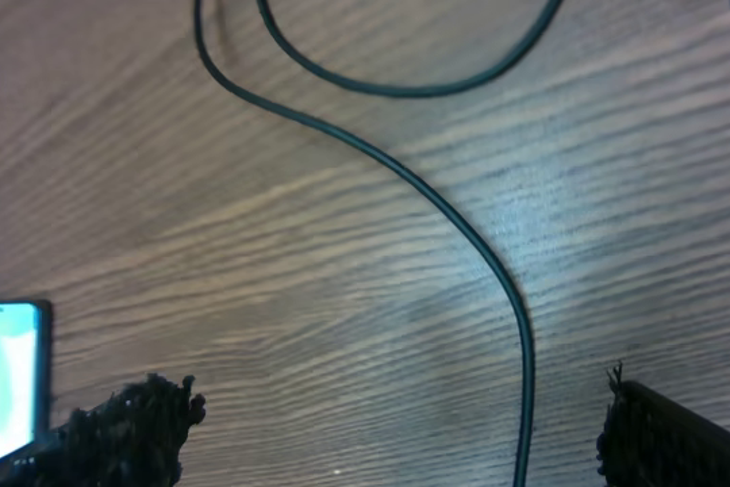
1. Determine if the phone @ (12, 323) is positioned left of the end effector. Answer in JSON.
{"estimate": true}
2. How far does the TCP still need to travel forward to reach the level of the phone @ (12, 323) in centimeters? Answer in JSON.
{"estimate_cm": 15.7}
